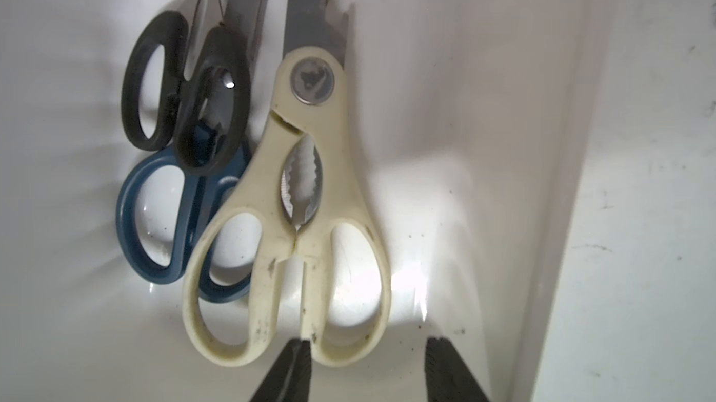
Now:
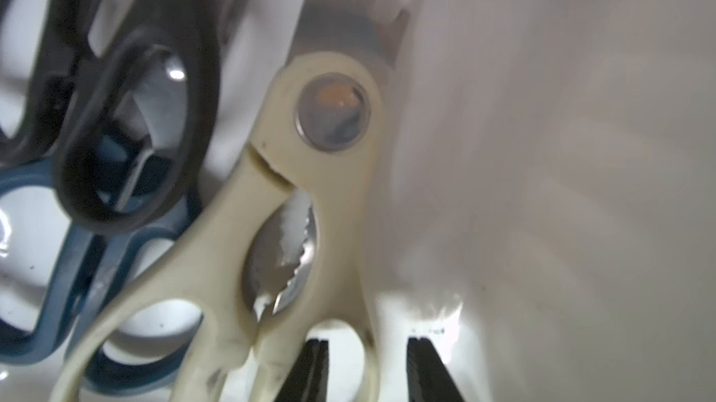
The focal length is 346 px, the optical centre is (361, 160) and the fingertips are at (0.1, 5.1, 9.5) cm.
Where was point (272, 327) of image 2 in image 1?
[304, 230]
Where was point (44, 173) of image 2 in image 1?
[170, 153]
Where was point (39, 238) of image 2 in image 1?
[167, 208]
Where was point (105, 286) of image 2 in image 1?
[205, 220]
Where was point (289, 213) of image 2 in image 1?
[302, 150]
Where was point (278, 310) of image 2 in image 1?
[307, 220]
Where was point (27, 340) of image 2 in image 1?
[166, 269]
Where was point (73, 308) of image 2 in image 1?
[189, 241]
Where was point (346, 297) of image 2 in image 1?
[347, 202]
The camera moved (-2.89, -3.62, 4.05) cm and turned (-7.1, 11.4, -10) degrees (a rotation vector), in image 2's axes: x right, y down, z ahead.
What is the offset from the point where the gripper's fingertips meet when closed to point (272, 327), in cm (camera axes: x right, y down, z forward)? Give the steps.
Same point in image 1: (304, 230)
Lens distortion: small
Corrected for the turn = (304, 230) rotated by (7.1, -11.4, 10) degrees = (223, 172)
Parallax in y = 172 - 327 = -155 px
Pixels from centre = 172 - 160 = 12 px
Depth = (focal length × move down - pixels from centre × move ahead) / parallax = (346 × (-3.62) - 12 × 4.05) / (-155) = (-1252.52 - 48.6) / (-155) = -1301.12 / (-155) = 8.4 cm
Right of the camera ≈ -2.2 cm
Down from the camera ≈ 3.8 cm
From the fingertips = (right, down, depth) - fingertips = (-2.2, 3.8, 8.4) - (0.1, 5.1, 9.5) = (-2.3, -1.3, -1.1) cm
Is that point where the fingertips would close? maybe
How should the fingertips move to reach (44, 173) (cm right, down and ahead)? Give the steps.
Same point in image 1: (170, 153)
Lens distortion: small
Corrected for the turn = (170, 153) rotated by (7.1, -11.4, 10) degrees = (72, 60)
Parallax in y = 60 - 173 = -113 px
Pixels from centre = 60 - 160 = -100 px
Depth = (focal length × move down - pixels from centre × move ahead) / parallax = (346 × (-3.62) - (-100) × 4.05) / (-113) = (-1252.52 - (-405)) / (-113) = -847.52 / (-113) = 7.5 cm
Right of the camera = (x - centre x) × depth / focal length = (44 - 361) × 7.5 / 346 = -6.9 cm
Down from the camera = (y - centre y) × depth / focal length = (173 - 160) × 7.5 / 346 = 0.3 cm
From the fingertips = (right, down, depth) - fingertips = (-6.9, 0.3, 7.5) - (0.1, 5.1, 9.5) = (-7.0, -4.8, -2.0) cm
Is that point where the fingertips would close? no
